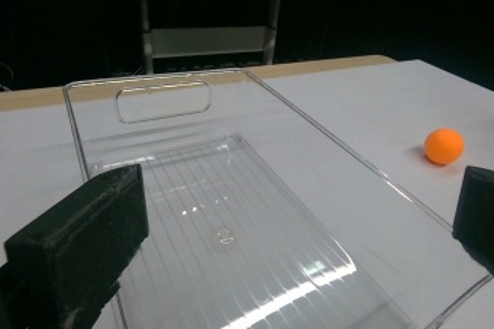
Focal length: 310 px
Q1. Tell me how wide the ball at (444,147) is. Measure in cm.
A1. Around 3.8 centimetres, I'd say.

